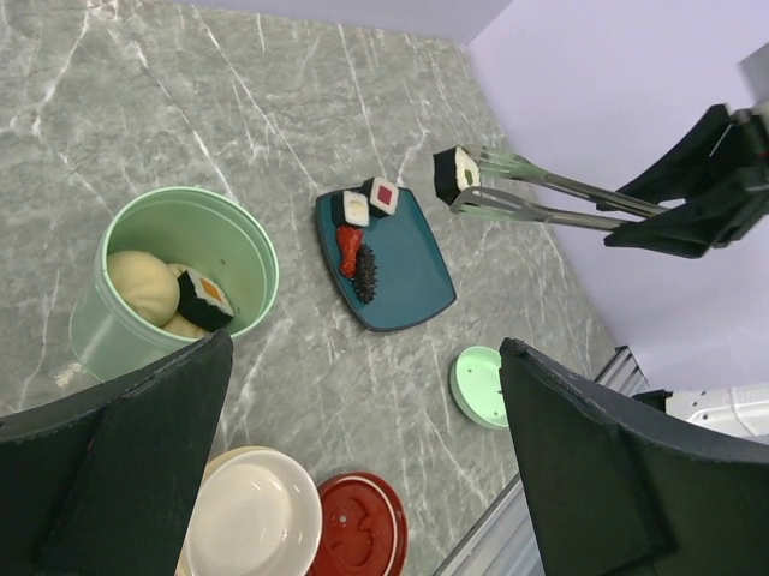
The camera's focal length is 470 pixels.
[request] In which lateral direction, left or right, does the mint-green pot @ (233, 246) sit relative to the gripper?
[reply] The mint-green pot @ (233, 246) lies to the gripper's left.
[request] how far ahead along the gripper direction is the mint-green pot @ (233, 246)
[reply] Measured along the approach axis, the fingertips are short of the mint-green pot @ (233, 246) by 163 mm.
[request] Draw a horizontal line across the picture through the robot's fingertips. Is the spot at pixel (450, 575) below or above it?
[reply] In the picture, the spot at pixel (450, 575) is below the robot's fingertips.
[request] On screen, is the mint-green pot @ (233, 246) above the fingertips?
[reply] Yes.
